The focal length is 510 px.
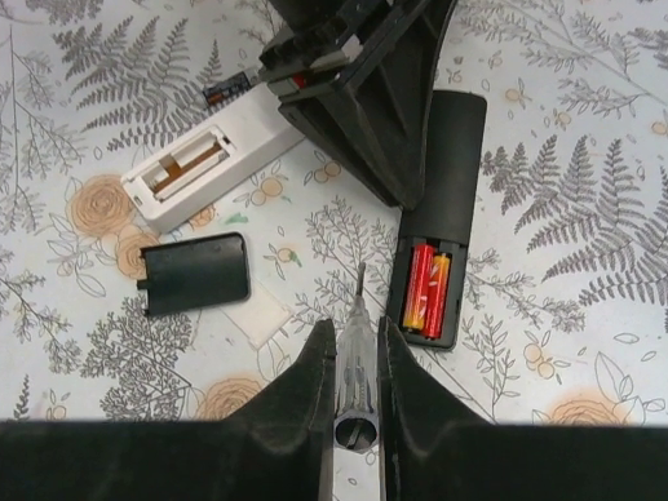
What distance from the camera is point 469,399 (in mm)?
246

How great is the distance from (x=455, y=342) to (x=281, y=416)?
187mm

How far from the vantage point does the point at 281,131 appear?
0.940 ft

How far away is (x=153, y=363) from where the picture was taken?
0.267m

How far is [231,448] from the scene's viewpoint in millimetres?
41

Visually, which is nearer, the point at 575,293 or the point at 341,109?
the point at 341,109

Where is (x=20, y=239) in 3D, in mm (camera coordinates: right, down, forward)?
(-179, -6, 300)

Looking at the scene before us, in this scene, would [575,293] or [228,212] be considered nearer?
[575,293]

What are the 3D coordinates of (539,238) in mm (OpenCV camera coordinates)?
(113, -7, 272)

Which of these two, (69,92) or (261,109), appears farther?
(69,92)

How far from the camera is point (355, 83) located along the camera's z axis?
0.707 feet

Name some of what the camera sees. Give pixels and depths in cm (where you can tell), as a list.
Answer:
- black remote (455, 167): 27.6 cm
- white remote (204, 162): 29.4 cm
- slim screwdriver (355, 364)

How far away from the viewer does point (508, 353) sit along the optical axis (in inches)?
9.92

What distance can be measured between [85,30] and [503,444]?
39.9 cm

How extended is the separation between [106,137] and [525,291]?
0.262 metres

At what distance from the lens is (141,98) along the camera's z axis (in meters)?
0.328

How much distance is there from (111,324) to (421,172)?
0.183 metres

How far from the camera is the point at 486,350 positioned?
254 millimetres
